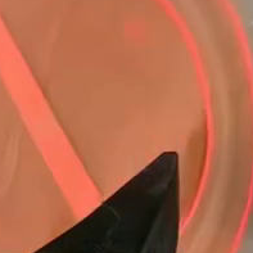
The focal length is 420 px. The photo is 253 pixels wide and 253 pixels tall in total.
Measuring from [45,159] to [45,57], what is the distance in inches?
1.51

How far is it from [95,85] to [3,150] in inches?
1.93

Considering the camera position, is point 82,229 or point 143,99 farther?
point 143,99

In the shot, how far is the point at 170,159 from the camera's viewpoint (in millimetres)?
99

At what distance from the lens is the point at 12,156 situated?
0.170m

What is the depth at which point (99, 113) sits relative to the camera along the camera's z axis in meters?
0.150

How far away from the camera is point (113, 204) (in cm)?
7.7

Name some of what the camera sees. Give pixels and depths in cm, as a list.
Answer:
- orange plate [53, 85]: 15.9 cm

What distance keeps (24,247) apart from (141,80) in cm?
8.1

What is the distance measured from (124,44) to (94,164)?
0.044 m

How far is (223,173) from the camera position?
0.426ft

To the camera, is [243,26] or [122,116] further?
[122,116]

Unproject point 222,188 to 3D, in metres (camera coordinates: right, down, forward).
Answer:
(0.031, 0.020, 0.131)

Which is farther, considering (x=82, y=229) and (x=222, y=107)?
(x=222, y=107)

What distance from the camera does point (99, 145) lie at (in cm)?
15.1

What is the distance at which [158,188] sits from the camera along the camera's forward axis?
0.083 m

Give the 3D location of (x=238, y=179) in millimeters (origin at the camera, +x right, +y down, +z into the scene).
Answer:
(35, 17, 128)

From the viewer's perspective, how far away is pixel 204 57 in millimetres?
131
